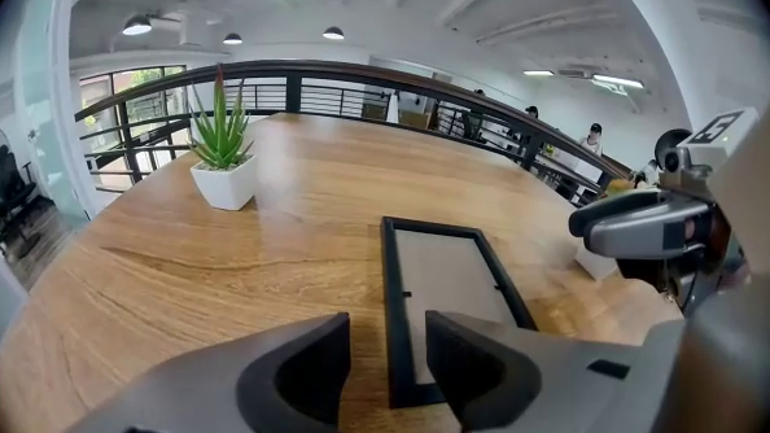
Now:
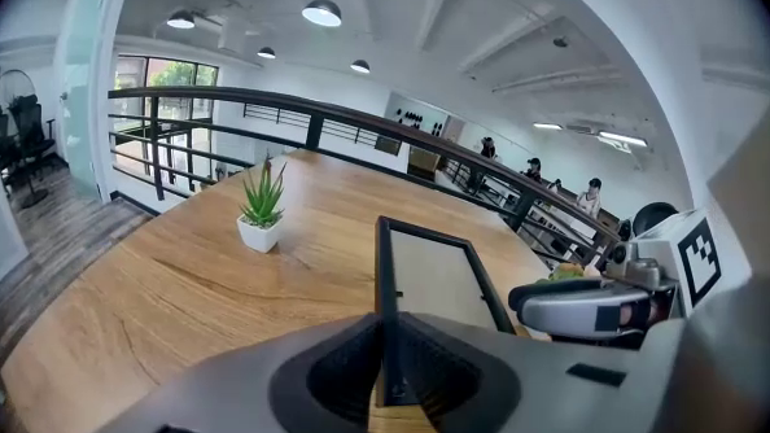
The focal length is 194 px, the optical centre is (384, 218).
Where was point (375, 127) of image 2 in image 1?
[358, 77]
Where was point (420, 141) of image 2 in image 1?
[410, 85]
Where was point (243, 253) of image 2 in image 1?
[207, 216]
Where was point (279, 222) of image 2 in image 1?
[248, 163]
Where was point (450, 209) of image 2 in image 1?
[455, 150]
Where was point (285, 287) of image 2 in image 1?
[266, 249]
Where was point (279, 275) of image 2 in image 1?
[257, 235]
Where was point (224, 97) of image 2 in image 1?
[194, 80]
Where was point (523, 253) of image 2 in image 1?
[544, 191]
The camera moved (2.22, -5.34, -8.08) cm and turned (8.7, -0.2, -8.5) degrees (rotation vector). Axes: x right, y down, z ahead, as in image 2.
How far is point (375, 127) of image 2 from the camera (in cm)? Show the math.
In image 1: (358, 77)
Lens distortion: too large to triangulate
Depth by eye ≈ 85.7 cm
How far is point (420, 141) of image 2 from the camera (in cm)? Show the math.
In image 1: (410, 85)
Lens distortion: too large to triangulate
Depth by eye ≈ 87.7 cm
